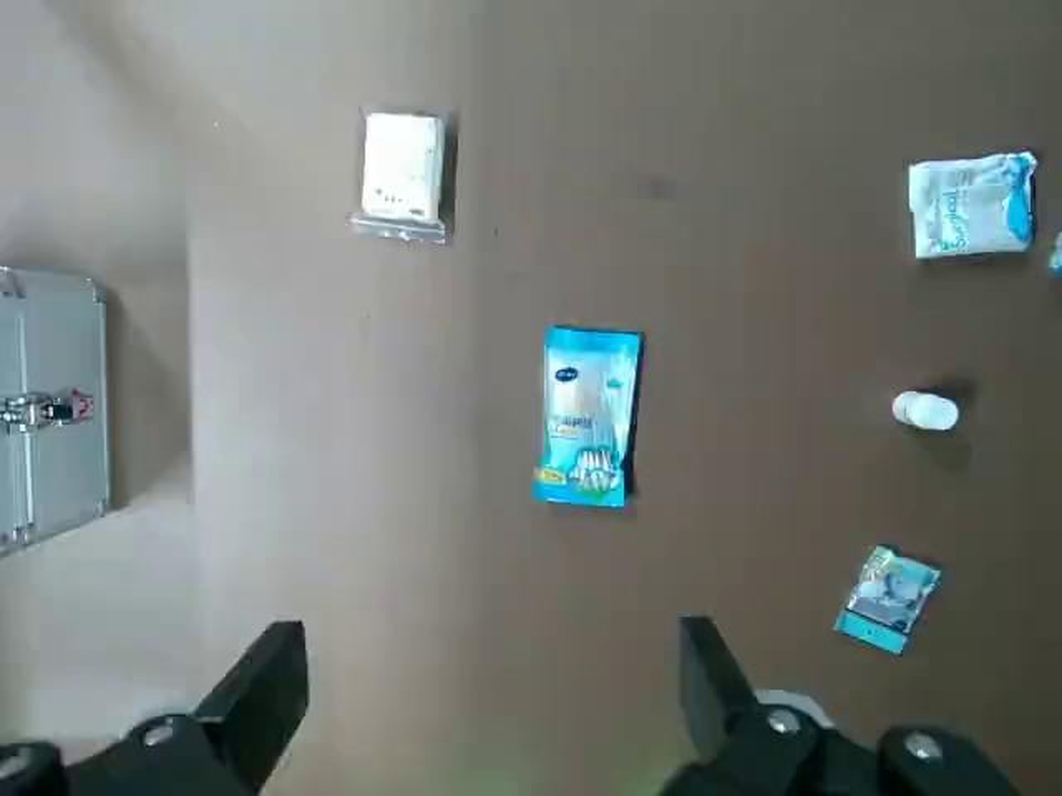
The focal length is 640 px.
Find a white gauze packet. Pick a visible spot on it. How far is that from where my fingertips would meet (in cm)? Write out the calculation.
Where the fingertips would meet: at (498, 625), depth: about 15.6 cm
White gauze packet: at (971, 206), depth: about 60.9 cm
Forward = object depth - fingertip depth = 60.9 - 15.6 = 45.3 cm
Right of the fingertips: about 42.7 cm
Down from the fingertips: about -24.1 cm
Straight-line distance = sqrt(forward^2 + right^2 + down^2) = sqrt(45.3^2 + 42.7^2 + (-24.1)^2) = 66.8 cm
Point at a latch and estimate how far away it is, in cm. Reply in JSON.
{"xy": [27, 413], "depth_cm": 55.6}
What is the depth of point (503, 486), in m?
0.665
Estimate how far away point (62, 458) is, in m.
0.603
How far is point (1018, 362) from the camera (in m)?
0.631
